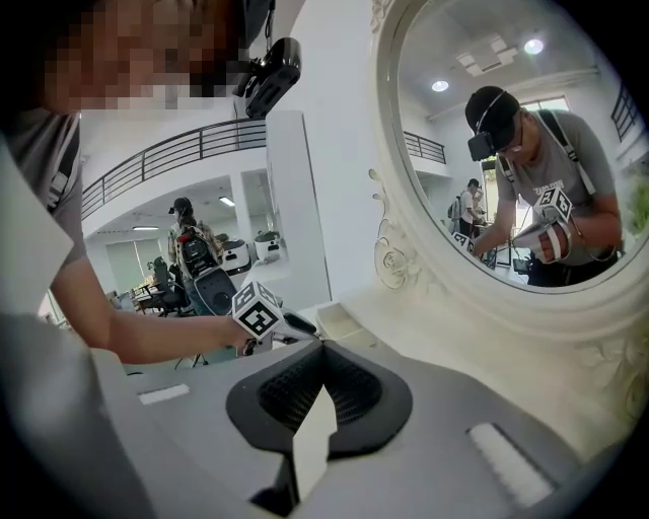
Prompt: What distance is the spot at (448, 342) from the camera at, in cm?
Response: 20.7 centimetres

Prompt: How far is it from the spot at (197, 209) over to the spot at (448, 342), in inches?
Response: 211.5 inches

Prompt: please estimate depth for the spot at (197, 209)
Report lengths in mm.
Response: 3537 millimetres

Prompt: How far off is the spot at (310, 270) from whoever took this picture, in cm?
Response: 109.1 centimetres

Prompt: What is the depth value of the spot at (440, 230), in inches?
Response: 10.1 inches

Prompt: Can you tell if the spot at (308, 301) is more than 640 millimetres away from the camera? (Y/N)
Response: Y

